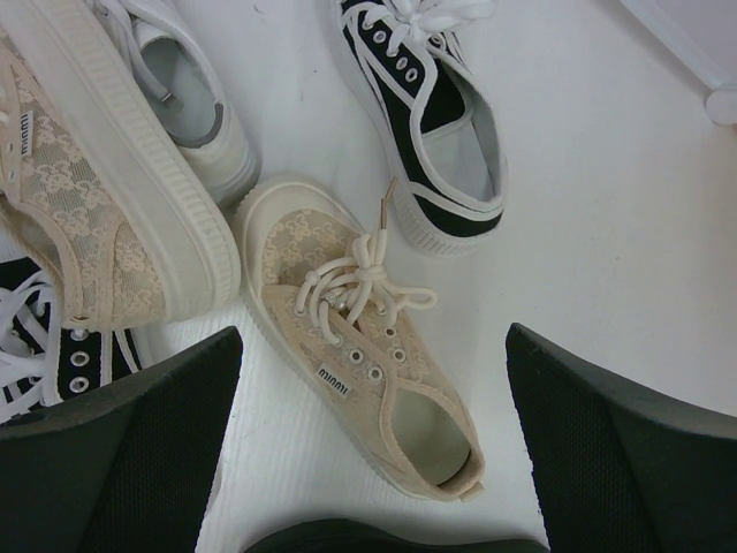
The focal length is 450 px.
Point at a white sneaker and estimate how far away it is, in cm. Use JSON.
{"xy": [175, 75], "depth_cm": 30.4}
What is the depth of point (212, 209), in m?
0.245
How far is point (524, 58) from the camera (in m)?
0.397
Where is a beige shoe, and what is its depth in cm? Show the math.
Position in the image: (326, 304)
Endpoints: (278, 182), (447, 500)
Size in pixels = √((447 − 278)² + (500 − 182)²) = 360 px
Physical size ≈ 22.3 cm
Depth = focal length × physical size / size in pixels = 450 × 22.3 / 360 = 27.9 cm
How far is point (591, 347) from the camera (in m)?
0.384
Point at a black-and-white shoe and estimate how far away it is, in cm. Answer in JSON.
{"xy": [397, 51], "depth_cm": 29.1}
